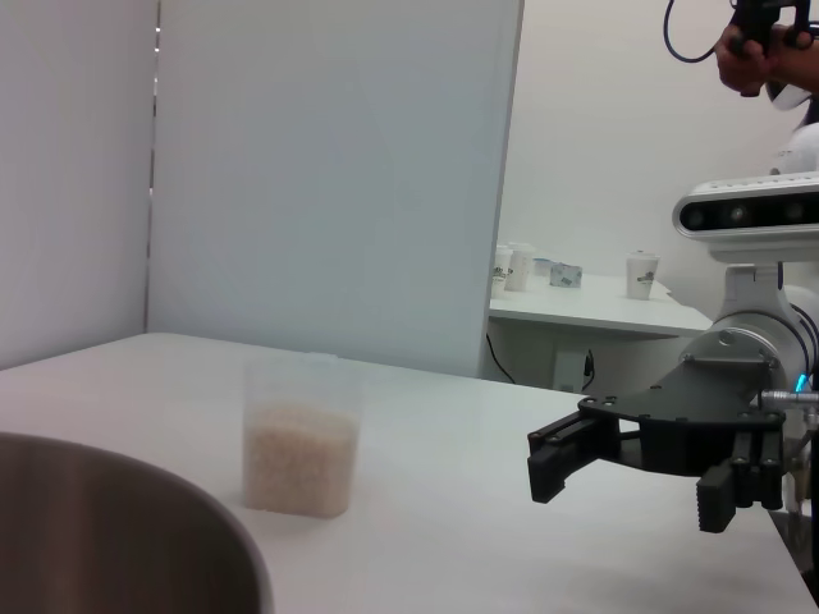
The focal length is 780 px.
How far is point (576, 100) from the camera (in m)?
2.428
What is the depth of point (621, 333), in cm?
162.6
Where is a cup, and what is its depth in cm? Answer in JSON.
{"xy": [302, 397], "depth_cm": 40.9}
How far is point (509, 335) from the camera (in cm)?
177.5
